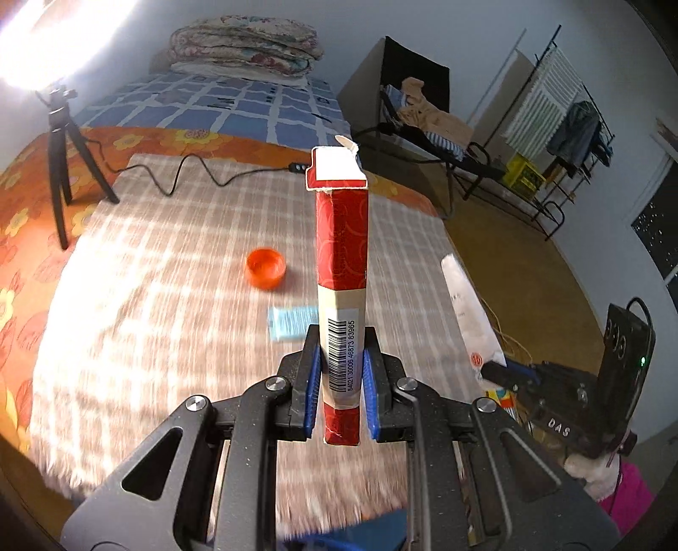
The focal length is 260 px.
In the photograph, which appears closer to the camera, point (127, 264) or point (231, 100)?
point (127, 264)

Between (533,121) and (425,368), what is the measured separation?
1996 mm

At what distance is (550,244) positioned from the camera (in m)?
2.205

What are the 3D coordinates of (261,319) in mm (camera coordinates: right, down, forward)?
(-84, 55, 269)

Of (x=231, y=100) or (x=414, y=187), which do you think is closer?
(x=231, y=100)

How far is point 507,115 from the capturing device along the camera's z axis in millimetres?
1314

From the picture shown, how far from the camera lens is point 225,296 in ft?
0.876

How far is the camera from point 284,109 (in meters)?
0.755

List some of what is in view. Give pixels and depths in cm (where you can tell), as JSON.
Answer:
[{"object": "orange bottle cap", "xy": [266, 268], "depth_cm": 30.0}, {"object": "red carton", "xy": [342, 254], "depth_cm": 8.9}, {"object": "checked blanket", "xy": [170, 263], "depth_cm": 26.0}, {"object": "light-blue packet", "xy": [293, 322], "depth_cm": 27.5}, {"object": "white snack wrapper", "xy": [470, 314], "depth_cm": 20.8}, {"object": "black tripod", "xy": [64, 161]}]

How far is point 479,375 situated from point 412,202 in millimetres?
500

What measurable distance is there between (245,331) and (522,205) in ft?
10.021

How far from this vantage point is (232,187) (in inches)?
14.78

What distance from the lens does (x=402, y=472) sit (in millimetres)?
215

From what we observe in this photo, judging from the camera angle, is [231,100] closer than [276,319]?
No

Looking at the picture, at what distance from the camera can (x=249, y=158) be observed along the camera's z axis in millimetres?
454

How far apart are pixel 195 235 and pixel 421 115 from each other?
1.357 metres

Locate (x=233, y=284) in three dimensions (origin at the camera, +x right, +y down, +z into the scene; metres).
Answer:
(-0.121, 0.018, 0.280)

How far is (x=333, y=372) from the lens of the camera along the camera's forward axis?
10.1 centimetres
